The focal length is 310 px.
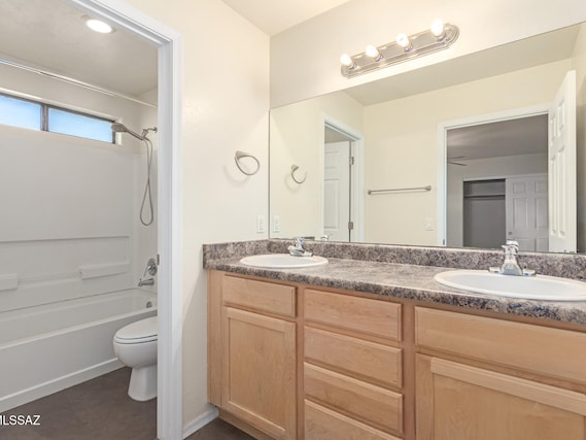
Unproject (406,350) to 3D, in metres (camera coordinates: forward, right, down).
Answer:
(1.09, 0.39, 0.45)

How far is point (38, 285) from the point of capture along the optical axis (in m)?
2.48

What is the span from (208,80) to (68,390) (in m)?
2.14

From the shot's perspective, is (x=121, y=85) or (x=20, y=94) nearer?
(x=20, y=94)

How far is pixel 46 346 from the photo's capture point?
1940 mm

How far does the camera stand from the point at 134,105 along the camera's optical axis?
3143mm

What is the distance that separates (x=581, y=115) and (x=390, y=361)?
4.02ft

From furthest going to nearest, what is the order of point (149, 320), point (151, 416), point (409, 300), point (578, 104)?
point (149, 320), point (151, 416), point (578, 104), point (409, 300)

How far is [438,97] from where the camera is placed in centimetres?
166

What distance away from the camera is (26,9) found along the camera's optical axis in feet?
5.85

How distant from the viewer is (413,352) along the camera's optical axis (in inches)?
42.5

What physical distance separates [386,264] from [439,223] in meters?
0.34

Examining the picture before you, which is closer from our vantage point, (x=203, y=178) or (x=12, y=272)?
(x=203, y=178)

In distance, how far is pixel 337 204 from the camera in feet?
6.58

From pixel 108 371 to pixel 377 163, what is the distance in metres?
2.37

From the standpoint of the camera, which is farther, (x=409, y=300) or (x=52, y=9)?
(x=52, y=9)

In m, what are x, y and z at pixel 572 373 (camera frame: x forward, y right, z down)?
(0.84, 0.72, 0.40)

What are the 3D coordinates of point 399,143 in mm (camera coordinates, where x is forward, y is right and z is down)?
(1804, 603, -435)

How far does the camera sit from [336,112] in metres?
1.95

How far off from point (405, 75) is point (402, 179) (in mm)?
550

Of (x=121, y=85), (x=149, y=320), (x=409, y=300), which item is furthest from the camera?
(x=121, y=85)

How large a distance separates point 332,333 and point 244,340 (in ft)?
1.68

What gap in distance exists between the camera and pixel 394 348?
1110 millimetres
